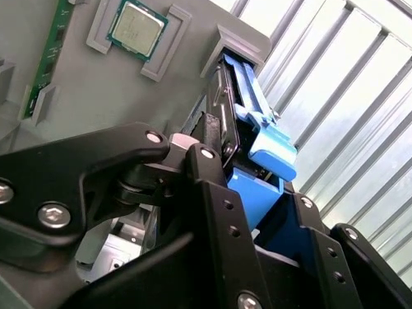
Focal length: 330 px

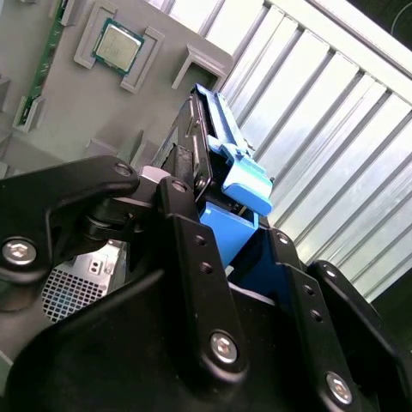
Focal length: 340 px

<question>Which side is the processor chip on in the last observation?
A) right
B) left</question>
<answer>B)</answer>
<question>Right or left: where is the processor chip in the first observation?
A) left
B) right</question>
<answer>A)</answer>
